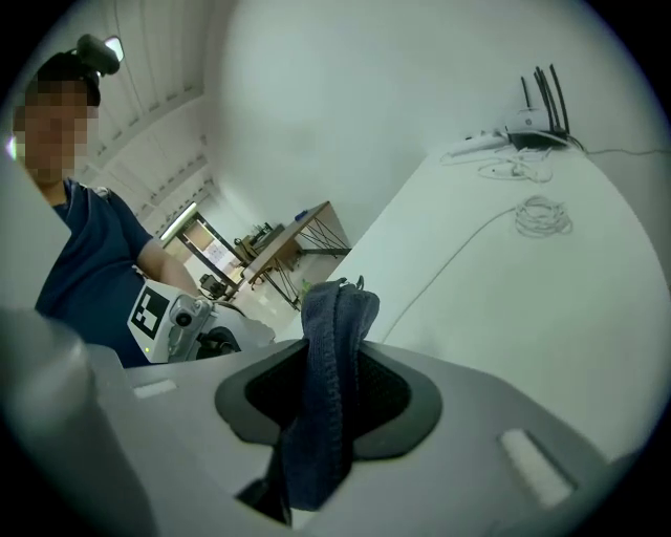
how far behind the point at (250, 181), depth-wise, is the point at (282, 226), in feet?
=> 1.5 feet
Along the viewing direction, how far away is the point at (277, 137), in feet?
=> 3.7 feet
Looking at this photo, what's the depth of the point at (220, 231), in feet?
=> 11.7 feet
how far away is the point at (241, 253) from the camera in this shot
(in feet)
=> 10.9 feet
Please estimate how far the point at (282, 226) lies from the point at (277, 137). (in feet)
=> 4.7 feet
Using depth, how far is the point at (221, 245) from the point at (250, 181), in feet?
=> 7.9 feet
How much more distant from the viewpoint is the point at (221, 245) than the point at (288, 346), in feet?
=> 11.4 feet
